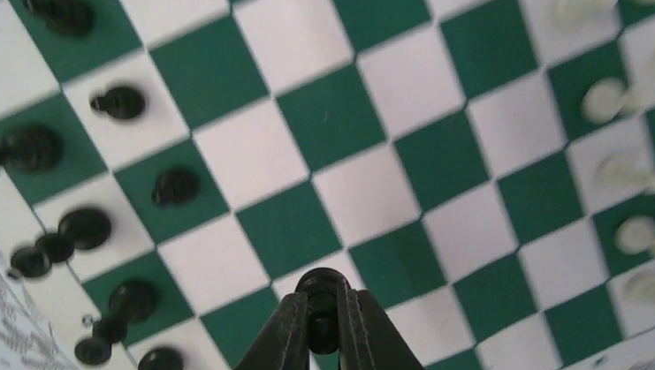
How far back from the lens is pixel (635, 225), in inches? 7.2 inches
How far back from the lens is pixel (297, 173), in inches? 6.4 inches
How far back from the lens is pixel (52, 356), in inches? 6.7 inches
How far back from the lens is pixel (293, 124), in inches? 6.2 inches
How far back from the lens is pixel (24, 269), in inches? 4.7 inches
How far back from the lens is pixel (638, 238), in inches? 7.2 inches
